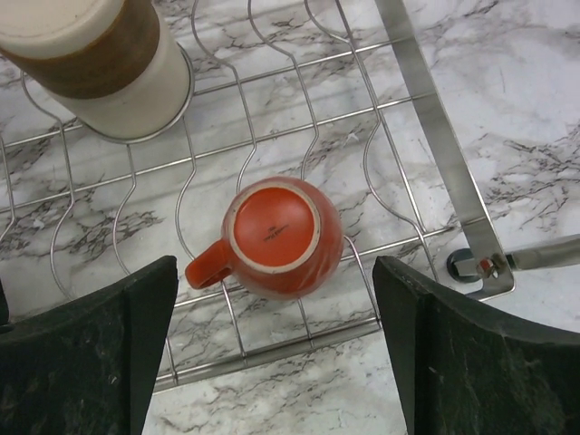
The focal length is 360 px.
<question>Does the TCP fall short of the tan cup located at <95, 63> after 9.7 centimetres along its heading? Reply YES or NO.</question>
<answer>NO.</answer>
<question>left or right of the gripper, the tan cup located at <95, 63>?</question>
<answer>Left.</answer>
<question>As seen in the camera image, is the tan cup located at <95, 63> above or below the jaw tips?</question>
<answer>Above.</answer>
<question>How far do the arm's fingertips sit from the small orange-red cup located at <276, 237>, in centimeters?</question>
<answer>1.1 centimetres.</answer>
